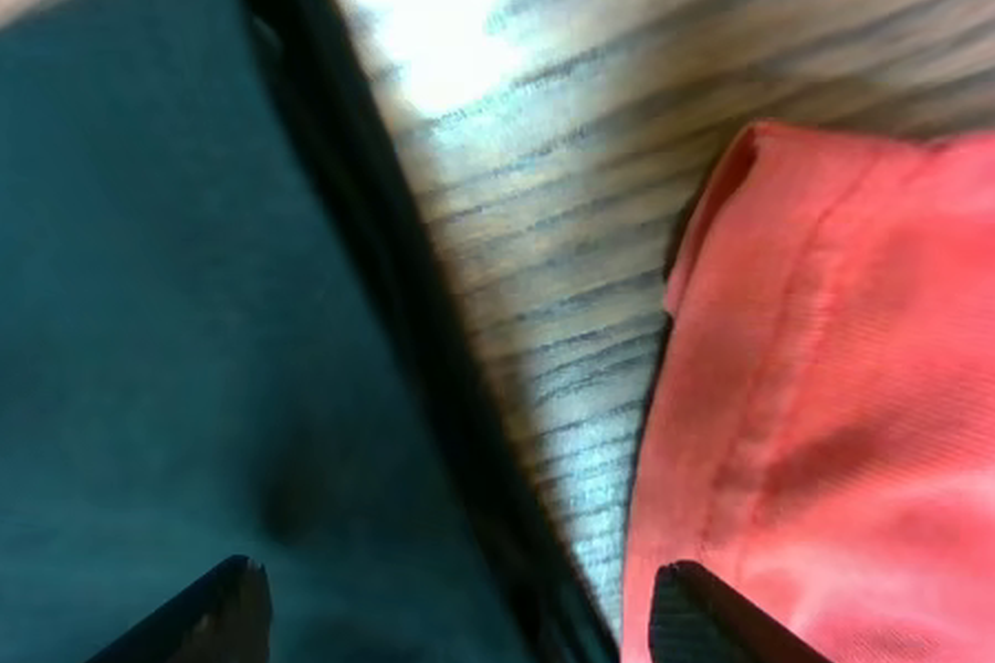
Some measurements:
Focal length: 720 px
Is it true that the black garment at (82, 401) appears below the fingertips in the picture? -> No
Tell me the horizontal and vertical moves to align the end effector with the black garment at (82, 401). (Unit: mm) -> Left 66 millimetres; up 9 millimetres
